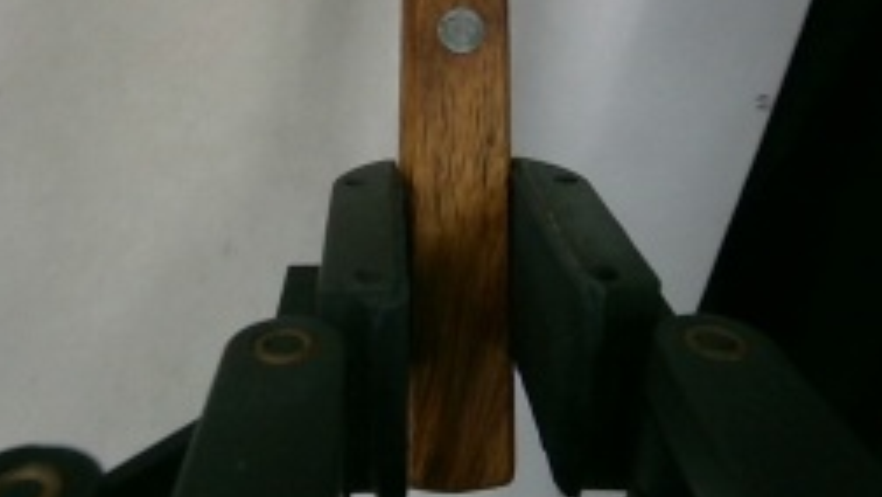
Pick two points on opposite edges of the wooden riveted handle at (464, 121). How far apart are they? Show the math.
Physical size ≈ 1.2 cm
Endpoints: (400, 122), (508, 121)
Size in pixels = √((508 - 400)² + (122 - 121)²) = 108 px
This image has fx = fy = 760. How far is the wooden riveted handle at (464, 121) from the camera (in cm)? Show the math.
Depth = focal length × physical size / size in pixels = 760 × 1.2 / 108 = 8.4 cm
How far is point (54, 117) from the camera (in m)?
0.151
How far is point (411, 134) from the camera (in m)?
0.085
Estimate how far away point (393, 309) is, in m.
0.067
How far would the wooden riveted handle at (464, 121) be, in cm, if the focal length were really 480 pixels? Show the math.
Depth = focal length × physical size / size in pixels = 480 × 1.2 / 108 = 5.3 cm
